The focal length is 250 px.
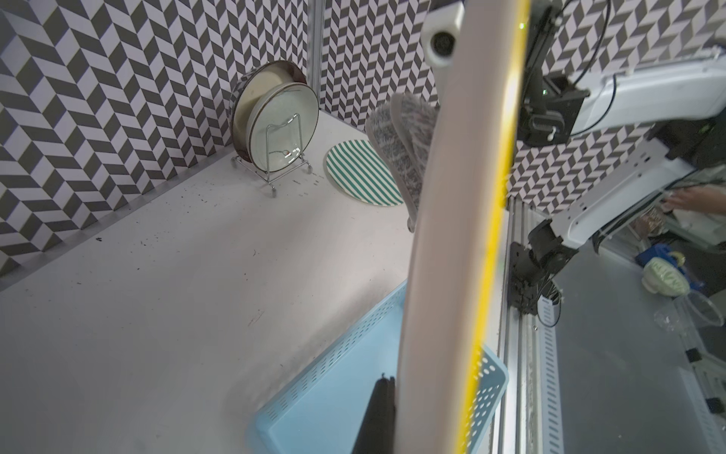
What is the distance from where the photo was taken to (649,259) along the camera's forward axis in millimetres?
762

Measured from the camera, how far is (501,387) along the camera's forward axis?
0.37 meters

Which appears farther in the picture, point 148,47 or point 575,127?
point 148,47

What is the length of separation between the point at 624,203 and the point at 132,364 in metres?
0.75

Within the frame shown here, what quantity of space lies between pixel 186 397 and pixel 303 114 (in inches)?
18.59

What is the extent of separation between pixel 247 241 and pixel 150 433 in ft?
0.89

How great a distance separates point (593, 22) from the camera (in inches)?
19.47

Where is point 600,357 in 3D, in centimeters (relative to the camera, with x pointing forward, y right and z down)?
(54.4, 46.1, 22.8)

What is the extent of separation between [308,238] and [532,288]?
1.587 ft

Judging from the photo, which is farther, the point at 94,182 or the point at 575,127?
the point at 94,182

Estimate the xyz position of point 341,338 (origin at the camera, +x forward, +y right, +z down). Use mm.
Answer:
(351, -58, 124)

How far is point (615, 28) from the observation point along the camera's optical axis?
0.49 meters

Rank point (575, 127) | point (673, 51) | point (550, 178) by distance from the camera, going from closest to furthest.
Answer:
point (575, 127) → point (673, 51) → point (550, 178)

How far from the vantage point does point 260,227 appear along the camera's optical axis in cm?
49.2

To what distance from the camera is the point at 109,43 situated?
340mm

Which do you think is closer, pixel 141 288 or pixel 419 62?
pixel 141 288

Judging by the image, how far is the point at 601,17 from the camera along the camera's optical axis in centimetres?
48.7

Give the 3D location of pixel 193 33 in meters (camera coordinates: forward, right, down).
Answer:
(0.419, -0.314, -0.322)

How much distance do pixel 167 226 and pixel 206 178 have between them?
12.5cm

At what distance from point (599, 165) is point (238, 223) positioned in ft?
2.81

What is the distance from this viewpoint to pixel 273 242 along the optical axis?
1.581ft

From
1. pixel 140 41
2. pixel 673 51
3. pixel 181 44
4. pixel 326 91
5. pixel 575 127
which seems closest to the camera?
pixel 575 127

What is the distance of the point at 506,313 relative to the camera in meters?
0.54
